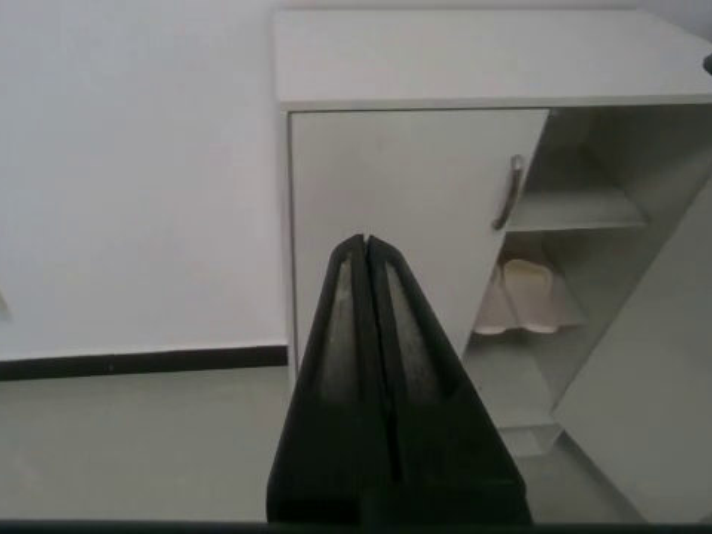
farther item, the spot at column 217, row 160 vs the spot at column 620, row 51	spot at column 217, row 160
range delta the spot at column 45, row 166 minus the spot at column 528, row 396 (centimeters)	-25.9
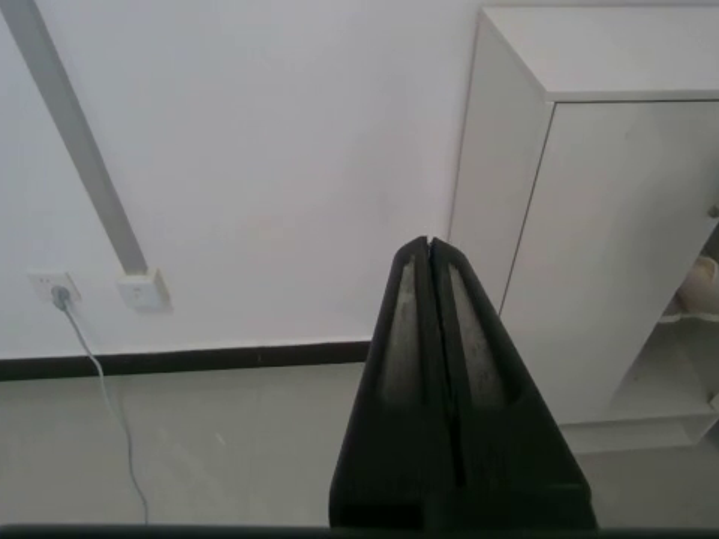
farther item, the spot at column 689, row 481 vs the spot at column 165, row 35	spot at column 689, row 481
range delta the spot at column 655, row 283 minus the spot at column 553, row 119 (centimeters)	18.3
